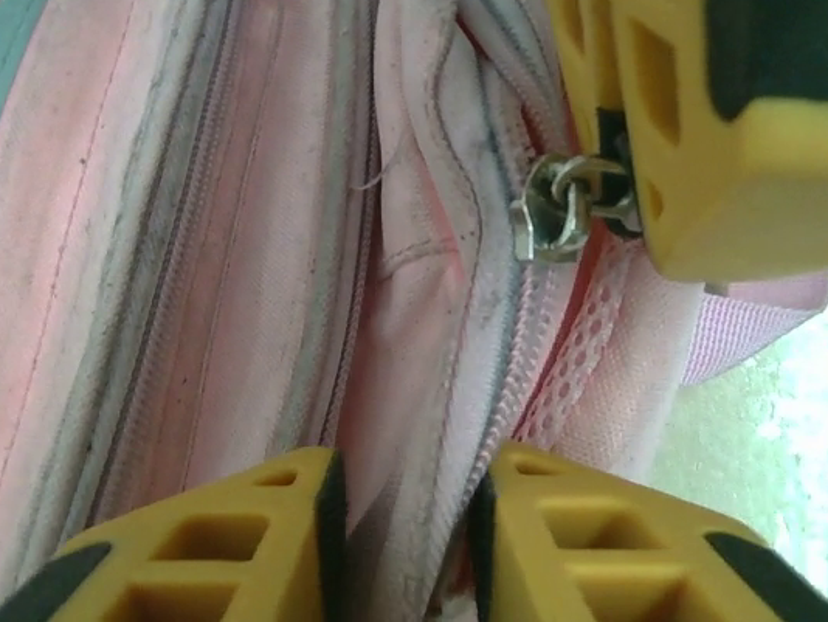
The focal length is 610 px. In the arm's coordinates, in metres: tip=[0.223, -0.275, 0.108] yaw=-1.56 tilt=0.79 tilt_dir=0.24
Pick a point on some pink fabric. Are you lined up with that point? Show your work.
Pink fabric: at (402, 390)
Going straight down, the gripper lands at: (400, 466)
Gap right in the image ≈ -0.001 m
Gap up in the image ≈ 0.012 m
Image right, in the arm's axes = (cos(yaw), sin(yaw)) = (cos(-1.56), sin(-1.56)) = (0.011, -1.000)
Image up, in the arm's axes = (-sin(yaw), cos(yaw)) = (1.000, 0.011)
Move = gap right * image right + gap up * image up = -0.001 * (0.011, -1.000) + 0.012 * (1.000, 0.011) = (0.012, 0.001) m
New position = tip + move = (0.223, -0.275) + (0.012, 0.001) = (0.235, -0.274) m
Distance to move = sqrt(0.012^2 + 0.001^2) = 0.012 m
Lined up (within 0.02 m)? 0.012 < 0.02, so yes
